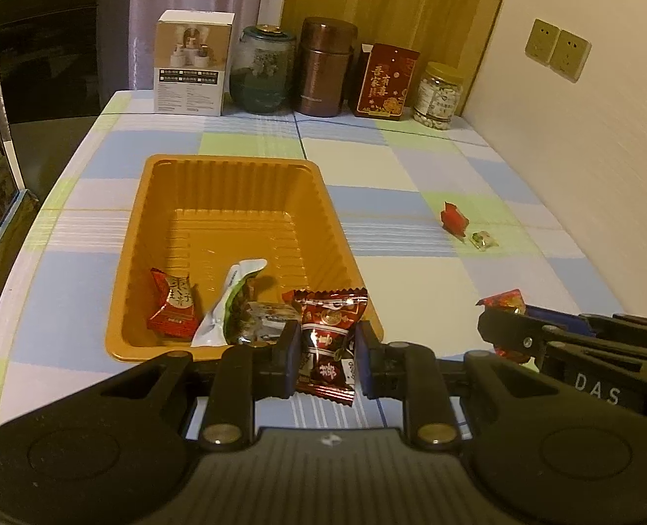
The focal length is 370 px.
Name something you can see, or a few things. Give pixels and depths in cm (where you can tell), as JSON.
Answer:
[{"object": "clear jar", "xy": [439, 95]}, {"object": "red candy", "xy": [454, 218], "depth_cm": 49.6}, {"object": "wall", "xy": [609, 174], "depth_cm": 48.0}, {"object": "small green candy", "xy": [483, 239], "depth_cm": 49.8}, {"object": "brown canister", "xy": [325, 66], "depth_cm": 63.7}, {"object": "grey packet", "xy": [269, 316]}]

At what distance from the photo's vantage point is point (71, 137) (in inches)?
29.69

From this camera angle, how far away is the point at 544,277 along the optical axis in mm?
482

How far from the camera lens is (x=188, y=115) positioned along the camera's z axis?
61.7 centimetres

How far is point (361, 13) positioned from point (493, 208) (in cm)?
49.1

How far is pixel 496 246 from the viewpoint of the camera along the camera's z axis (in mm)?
511

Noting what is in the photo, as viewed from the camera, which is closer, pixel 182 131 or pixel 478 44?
pixel 182 131

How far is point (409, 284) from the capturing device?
0.424 metres

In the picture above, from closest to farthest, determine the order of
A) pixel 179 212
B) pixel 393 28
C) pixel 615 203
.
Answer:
pixel 179 212 → pixel 615 203 → pixel 393 28

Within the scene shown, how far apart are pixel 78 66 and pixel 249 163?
2.051 ft

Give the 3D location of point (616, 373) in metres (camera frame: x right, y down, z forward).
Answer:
(0.106, 0.042, 0.097)

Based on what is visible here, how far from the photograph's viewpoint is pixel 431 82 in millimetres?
719

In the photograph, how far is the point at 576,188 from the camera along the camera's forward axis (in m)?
0.559

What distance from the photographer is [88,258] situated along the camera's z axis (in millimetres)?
353

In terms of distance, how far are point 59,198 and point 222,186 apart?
24.0 cm

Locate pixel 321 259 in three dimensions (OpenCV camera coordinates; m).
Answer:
(-0.002, -0.003, 0.385)

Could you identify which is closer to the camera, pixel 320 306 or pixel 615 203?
pixel 320 306

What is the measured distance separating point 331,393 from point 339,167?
1.610 feet
